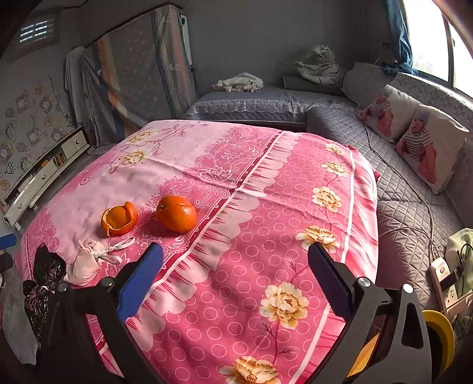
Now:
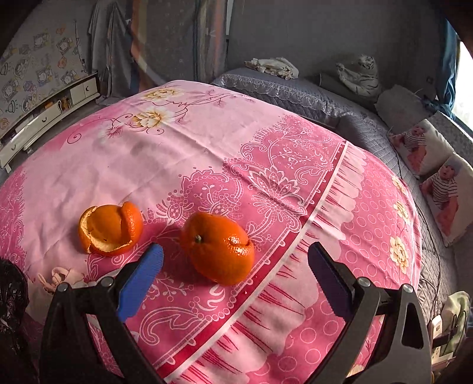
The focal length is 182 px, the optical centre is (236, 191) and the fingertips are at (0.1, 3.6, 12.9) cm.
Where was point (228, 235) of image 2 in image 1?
[177, 202]
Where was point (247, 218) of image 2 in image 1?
[195, 197]
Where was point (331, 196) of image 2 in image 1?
[256, 173]
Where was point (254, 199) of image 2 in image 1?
[200, 187]
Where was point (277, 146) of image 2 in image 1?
[220, 152]
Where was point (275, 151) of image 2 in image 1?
[218, 156]
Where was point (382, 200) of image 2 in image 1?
[308, 164]
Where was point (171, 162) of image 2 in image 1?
[151, 179]
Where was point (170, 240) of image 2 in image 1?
[154, 219]
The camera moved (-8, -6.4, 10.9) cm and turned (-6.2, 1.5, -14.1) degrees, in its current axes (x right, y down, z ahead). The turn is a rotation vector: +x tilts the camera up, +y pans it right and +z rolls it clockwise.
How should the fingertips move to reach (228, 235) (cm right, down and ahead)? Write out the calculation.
In image 1: (177, 202)
Lens distortion: small
Corrected for the turn = (177, 202) rotated by (6.2, -1.5, 14.1) degrees = (173, 167)
Disparity in y = 167 - 235 = -68 px
Pixels from centre = 167 - 191 = -24 px
Depth = (focal length * move down - pixels from centre * move ahead) / disparity = (182 * (-6.4) - (-24) * 10.9) / (-68) = (-1164.8 - (-261.6)) / (-68) = -903.2 / (-68) = 13.3 cm
Right of the camera = (x - centre x) * depth / focal length = (228 - 236) * 13.3 / 182 = -0.6 cm
Down from the camera = (y - centre y) * depth / focal length = (235 - 191) * 13.3 / 182 = 3.2 cm
From the fingertips = (right, down, depth) - fingertips = (-0.6, 3.2, 13.3) - (0.1, 3.6, 12.9) = (-0.7, -0.4, 0.4) cm
Between the fingers? yes
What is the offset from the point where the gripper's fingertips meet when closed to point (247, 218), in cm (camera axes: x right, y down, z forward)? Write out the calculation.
In image 1: (195, 197)
Lens distortion: small
Corrected for the turn = (195, 197) rotated by (6.2, -1.5, 14.1) degrees = (192, 167)
Disparity in x = 192 - 247 = -55 px
Pixels from centre = 192 - 236 = -44 px
Depth = (focal length * move right - pixels from centre * move ahead) / disparity = (182 * (-8) - (-44) * 10.9) / (-55) = (-1456 - (-479.6)) / (-55) = -976.4 / (-55) = 17.8 cm
Right of the camera = (x - centre x) * depth / focal length = (247 - 236) * 17.8 / 182 = 1.1 cm
Down from the camera = (y - centre y) * depth / focal length = (218 - 191) * 17.8 / 182 = 2.6 cm
From the fingertips = (right, down, depth) - fingertips = (1.1, 2.6, 17.8) - (0.1, 3.6, 12.9) = (1.0, -1.0, 4.9) cm
Between the fingers? no
